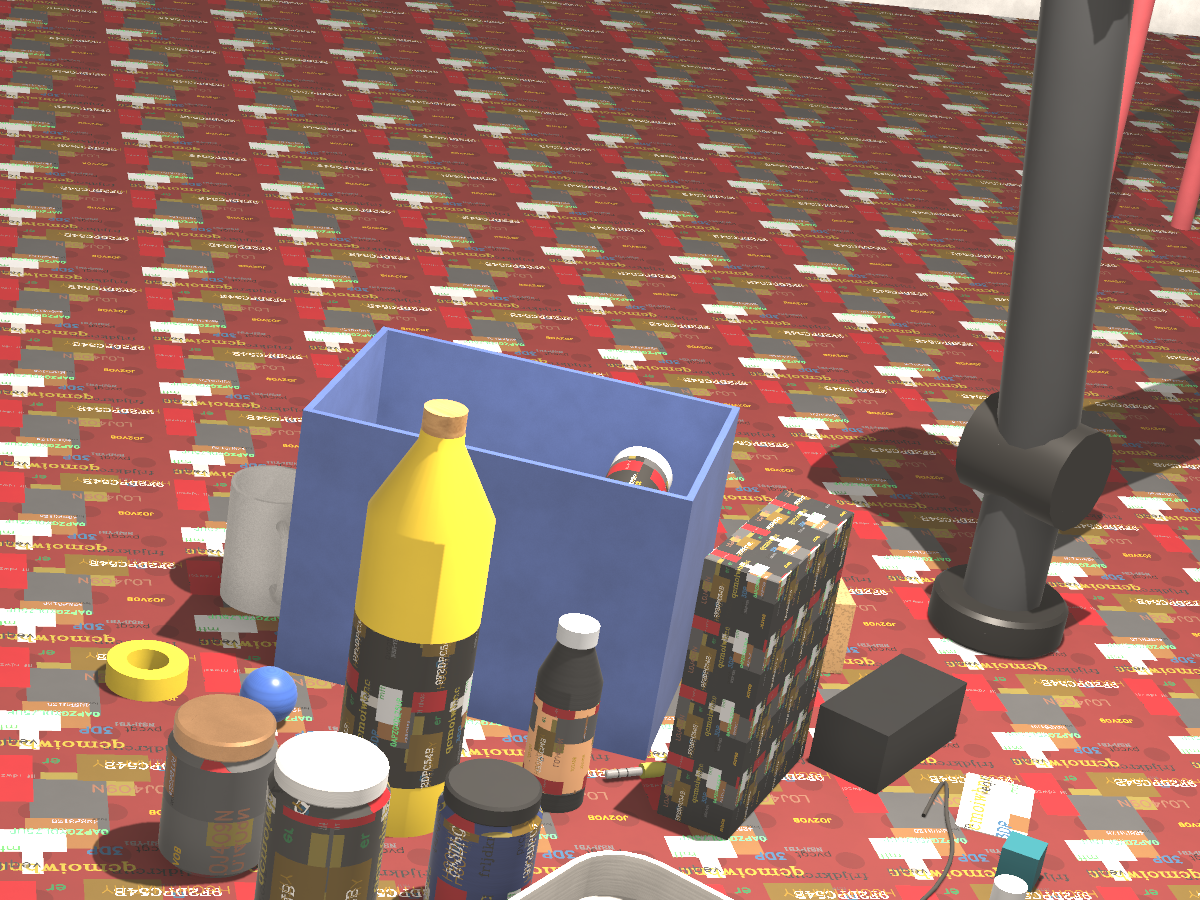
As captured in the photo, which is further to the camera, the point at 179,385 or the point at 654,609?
the point at 179,385

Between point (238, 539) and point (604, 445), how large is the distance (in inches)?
11.98

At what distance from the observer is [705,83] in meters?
3.791

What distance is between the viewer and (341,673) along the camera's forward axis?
196.3 centimetres

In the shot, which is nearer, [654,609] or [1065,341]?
[654,609]

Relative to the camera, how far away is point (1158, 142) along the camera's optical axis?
12.723ft

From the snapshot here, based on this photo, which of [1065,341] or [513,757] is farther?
[1065,341]

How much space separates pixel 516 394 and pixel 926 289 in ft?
3.661

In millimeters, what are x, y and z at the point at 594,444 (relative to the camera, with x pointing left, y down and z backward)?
(4, -4, -2059)

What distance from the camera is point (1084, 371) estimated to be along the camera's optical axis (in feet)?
6.905

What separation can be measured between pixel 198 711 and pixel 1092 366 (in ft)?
4.900

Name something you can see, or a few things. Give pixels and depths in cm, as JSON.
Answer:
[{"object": "bottle", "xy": [565, 714], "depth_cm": 180.9}]

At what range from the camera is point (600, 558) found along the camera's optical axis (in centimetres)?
187.7

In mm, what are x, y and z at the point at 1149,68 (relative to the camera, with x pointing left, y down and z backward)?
(-939, -652, -4328)

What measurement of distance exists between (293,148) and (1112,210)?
1137 millimetres

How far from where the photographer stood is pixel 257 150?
3165mm

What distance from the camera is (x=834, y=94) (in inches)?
151.45

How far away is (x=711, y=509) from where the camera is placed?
1.987 m
